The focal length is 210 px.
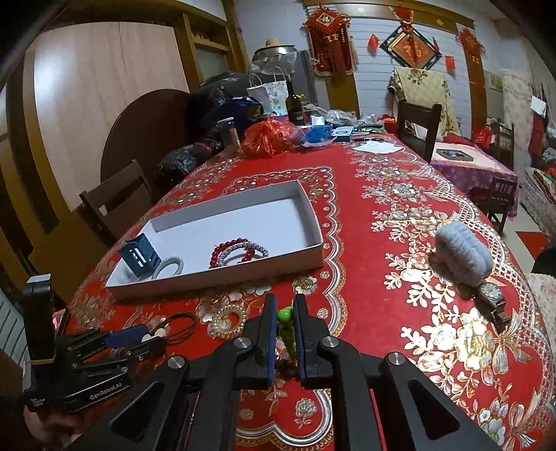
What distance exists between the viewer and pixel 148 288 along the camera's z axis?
25.5cm

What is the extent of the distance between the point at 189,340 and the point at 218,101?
137.9cm

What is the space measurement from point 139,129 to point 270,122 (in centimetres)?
88.1

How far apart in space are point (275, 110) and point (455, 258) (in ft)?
3.69

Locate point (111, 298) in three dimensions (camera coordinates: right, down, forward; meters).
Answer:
(-0.296, 0.092, 0.284)

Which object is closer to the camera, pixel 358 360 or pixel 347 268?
pixel 358 360

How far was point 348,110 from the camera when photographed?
7.295 ft

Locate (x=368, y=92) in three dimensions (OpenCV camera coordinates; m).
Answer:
(1.126, -1.946, 2.016)

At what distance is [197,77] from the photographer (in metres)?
1.33

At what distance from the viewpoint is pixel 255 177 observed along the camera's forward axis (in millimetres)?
567

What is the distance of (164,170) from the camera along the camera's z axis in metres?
0.88

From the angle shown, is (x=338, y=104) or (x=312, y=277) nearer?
(x=312, y=277)

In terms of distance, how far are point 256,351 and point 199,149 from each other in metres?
1.20

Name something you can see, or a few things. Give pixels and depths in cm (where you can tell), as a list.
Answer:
- wristwatch (491, 298)
- bottle (294, 101): 84.7 cm
- green bead bracelet (288, 329)
- grey fluffy scrunchie (462, 255): 17.0 cm

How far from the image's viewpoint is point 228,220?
1.282 feet

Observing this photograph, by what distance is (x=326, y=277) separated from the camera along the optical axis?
0.24m

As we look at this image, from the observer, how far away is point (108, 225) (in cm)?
68.8

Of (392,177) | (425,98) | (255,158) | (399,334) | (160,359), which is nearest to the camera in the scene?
(399,334)
